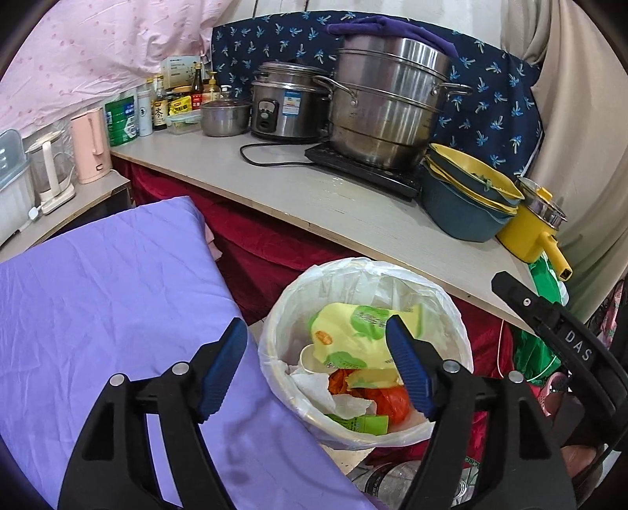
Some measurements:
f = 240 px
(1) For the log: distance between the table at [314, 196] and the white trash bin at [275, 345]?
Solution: approx 30.0 cm
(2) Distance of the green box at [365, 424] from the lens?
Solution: Depth: 22.3 cm.
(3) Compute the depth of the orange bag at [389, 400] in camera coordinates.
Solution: Roughly 25.4 cm from the viewpoint.
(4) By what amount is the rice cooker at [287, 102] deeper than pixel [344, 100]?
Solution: The rice cooker at [287, 102] is 15.5 cm farther back.
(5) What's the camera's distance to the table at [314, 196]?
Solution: 44.8 cm.
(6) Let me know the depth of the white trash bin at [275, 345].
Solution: Maybe 22.8 cm.
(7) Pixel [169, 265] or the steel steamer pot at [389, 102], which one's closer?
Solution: The nearer one is pixel [169, 265].
